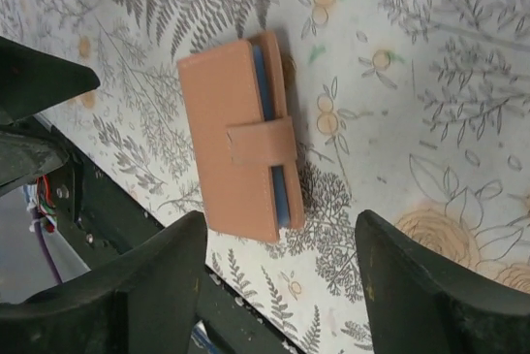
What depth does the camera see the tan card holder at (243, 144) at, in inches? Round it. 8
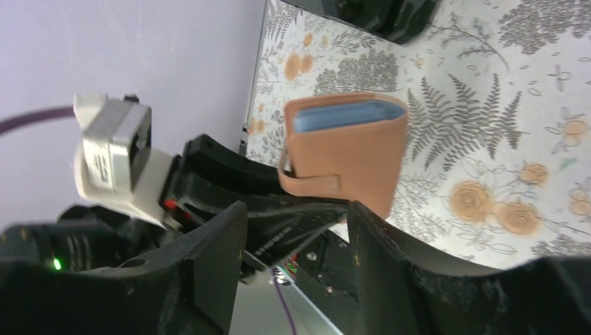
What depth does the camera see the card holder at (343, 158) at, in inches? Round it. 8
